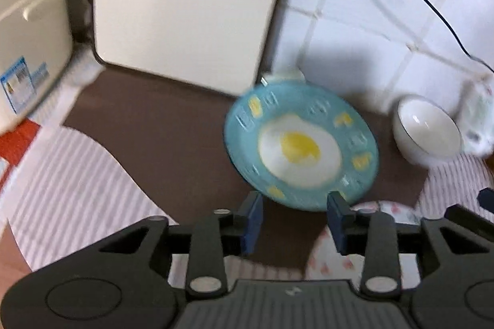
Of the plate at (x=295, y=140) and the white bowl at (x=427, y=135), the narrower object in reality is the white bowl.
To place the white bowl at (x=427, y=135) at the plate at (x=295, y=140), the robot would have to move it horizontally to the left in the image.
